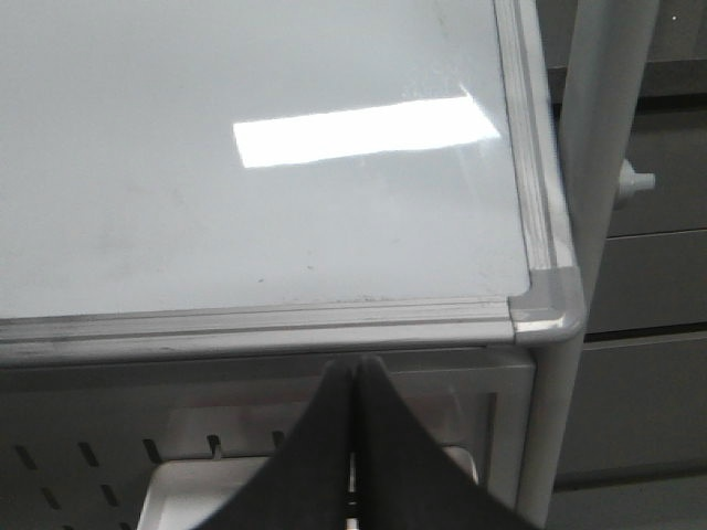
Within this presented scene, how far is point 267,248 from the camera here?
240 mm

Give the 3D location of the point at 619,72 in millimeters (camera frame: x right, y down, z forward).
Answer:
(98, -68, 205)

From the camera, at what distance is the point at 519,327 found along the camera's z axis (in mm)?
225

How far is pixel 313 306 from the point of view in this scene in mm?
232

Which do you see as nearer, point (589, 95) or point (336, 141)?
point (589, 95)

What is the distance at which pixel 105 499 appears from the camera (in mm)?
365

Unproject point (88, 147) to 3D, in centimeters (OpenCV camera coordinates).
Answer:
(-12.5, -4.9, 25.4)

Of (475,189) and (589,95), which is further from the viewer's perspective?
(475,189)

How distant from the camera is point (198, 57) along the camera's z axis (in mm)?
265

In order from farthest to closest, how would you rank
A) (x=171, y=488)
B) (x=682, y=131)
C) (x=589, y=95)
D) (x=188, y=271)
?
1. (x=682, y=131)
2. (x=171, y=488)
3. (x=188, y=271)
4. (x=589, y=95)

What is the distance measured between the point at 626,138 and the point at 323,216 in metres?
0.130

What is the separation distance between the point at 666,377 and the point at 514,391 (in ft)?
2.395

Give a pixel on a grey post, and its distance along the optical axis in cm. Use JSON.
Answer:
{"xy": [602, 166], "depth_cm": 22.6}

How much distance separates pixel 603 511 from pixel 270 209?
1.107m

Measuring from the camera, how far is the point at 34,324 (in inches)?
9.11

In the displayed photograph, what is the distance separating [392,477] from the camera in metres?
0.071

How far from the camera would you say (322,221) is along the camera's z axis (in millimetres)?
243

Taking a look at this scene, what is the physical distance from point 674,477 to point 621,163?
3.585ft
